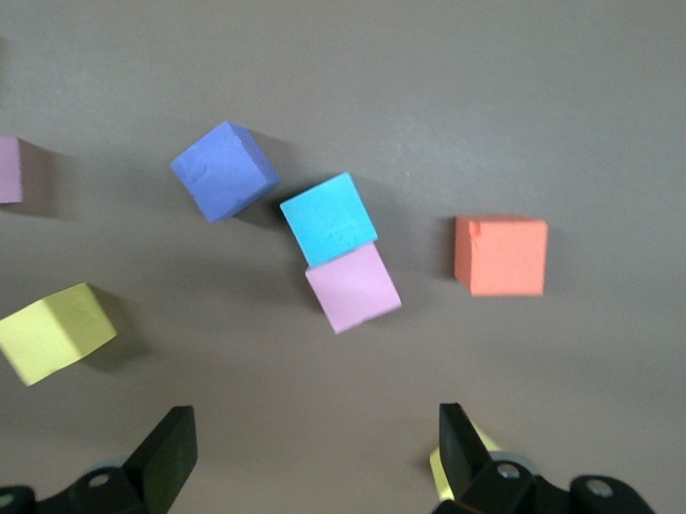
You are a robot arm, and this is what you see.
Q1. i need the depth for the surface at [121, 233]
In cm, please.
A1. Approximately 40.1 cm.

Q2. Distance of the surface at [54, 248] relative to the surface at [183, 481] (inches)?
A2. Just about 14.5 in.

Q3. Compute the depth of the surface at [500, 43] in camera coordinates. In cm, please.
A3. Approximately 36.0 cm.

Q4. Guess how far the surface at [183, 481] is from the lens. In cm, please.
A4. The camera is 13.5 cm from the surface at [183, 481].

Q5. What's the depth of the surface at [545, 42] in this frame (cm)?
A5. Around 35.9 cm.

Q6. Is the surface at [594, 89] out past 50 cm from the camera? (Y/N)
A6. N

